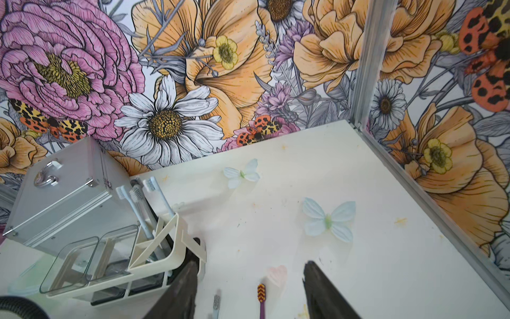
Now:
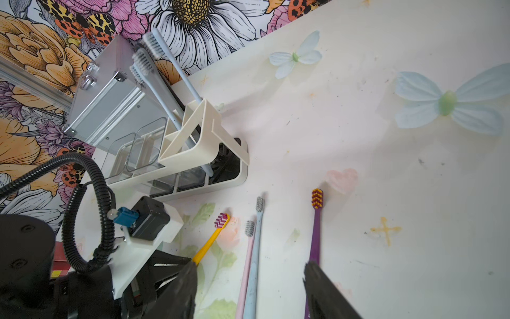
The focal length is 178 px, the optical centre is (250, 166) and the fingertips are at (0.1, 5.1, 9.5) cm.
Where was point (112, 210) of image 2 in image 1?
out of view
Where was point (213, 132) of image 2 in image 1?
[182, 241]
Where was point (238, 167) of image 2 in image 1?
[197, 266]
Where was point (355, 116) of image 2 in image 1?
[282, 224]
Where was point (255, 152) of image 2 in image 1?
[212, 250]
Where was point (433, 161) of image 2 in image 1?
[326, 259]
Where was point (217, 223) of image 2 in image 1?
out of view
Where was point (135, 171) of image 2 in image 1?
[95, 280]
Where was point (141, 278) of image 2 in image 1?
out of view
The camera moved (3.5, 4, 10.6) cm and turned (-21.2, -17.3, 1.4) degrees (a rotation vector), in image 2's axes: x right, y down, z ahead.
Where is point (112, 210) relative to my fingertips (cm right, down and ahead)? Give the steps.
Same point in image 1: out of view, so can't triangulate
Depth by eye ≈ 16.5 cm
Right of the camera ≈ -12.8 cm
Down from the camera ≈ 3.8 cm
Offset = (right, down, depth) - fingertips = (-12.8, 3.8, 16.5) - (0.1, 5.1, 9.5) = (-12.9, -1.3, 7.0) cm
Would the fingertips close on that exact spot? no
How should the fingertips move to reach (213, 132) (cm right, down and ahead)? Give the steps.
Same point in image 1: (182, 241)
Lens distortion: small, but non-square pixels can throw off triangulation
Depth by eye ≈ 23.1 cm
Right of the camera ≈ -4.8 cm
Down from the camera ≈ -4.1 cm
Offset = (right, down, depth) - fingertips = (-4.8, -4.1, 23.1) - (0.1, 5.1, 9.5) = (-4.9, -9.2, 13.6) cm
Would the fingertips close on that exact spot? no
